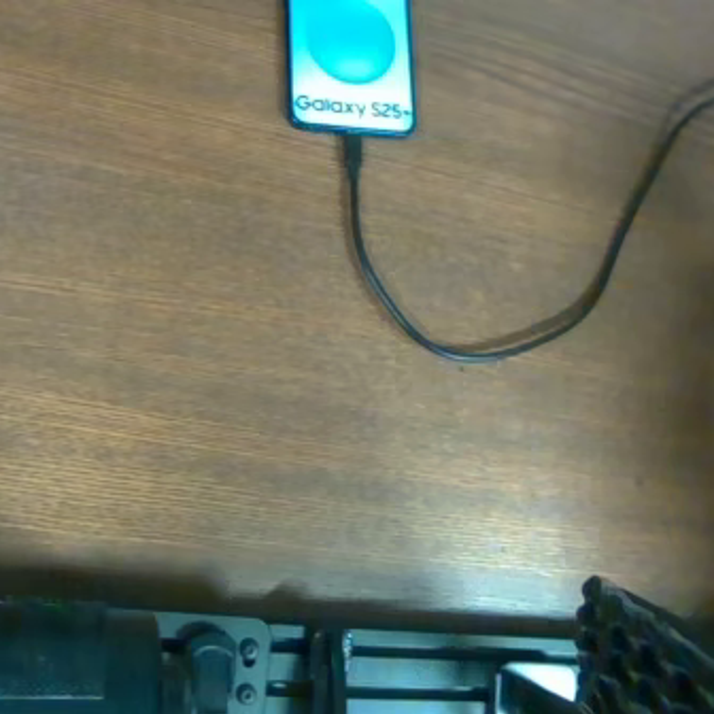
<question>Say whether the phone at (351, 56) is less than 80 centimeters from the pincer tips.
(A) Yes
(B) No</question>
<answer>(A) Yes</answer>
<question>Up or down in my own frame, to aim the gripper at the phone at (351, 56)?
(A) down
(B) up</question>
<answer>(B) up</answer>
